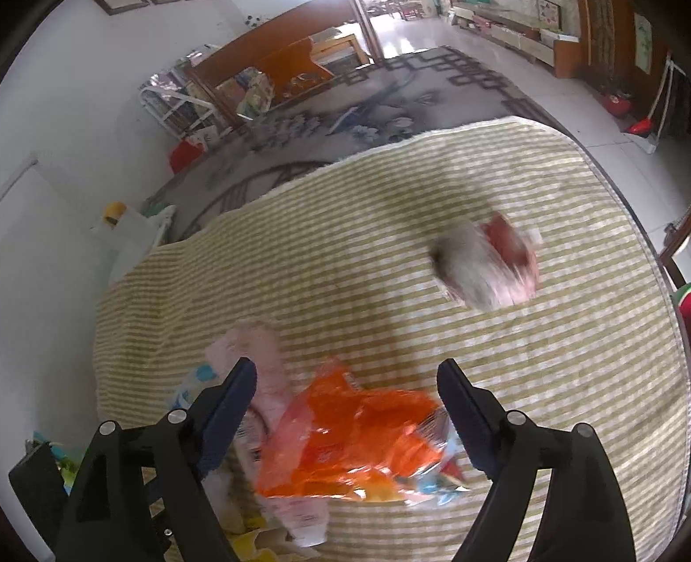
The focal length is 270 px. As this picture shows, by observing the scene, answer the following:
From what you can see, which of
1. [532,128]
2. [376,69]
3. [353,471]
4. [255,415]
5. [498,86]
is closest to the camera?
[353,471]

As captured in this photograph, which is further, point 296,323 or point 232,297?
point 232,297

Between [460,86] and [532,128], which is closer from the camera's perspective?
[532,128]

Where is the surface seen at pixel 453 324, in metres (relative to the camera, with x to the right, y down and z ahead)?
(0.076, 0.030, 0.178)

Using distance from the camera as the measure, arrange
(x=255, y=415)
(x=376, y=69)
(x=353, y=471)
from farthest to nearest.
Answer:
(x=376, y=69) → (x=255, y=415) → (x=353, y=471)

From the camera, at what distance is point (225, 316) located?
0.269m

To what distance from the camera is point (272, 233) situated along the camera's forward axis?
11.44 inches

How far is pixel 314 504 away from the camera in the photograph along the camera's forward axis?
0.136 metres

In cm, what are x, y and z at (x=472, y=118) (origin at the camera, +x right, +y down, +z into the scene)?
(15.1, -19.6, 25.5)

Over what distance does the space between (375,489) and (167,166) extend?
1057 mm

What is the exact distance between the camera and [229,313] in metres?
0.268

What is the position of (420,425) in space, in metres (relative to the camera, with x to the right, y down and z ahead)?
(0.038, 0.072, 0.118)

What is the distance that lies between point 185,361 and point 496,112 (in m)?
0.483

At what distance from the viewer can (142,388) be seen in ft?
0.917

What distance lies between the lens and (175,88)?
0.646 meters

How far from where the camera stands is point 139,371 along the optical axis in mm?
287

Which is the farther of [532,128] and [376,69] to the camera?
[376,69]

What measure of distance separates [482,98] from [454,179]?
17.4cm

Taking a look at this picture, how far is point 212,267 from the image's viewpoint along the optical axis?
0.315 meters

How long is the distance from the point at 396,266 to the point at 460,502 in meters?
0.186

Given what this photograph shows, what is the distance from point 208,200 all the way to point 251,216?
0.157 metres

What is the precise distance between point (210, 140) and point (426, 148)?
895mm

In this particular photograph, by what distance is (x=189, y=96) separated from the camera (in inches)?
26.60
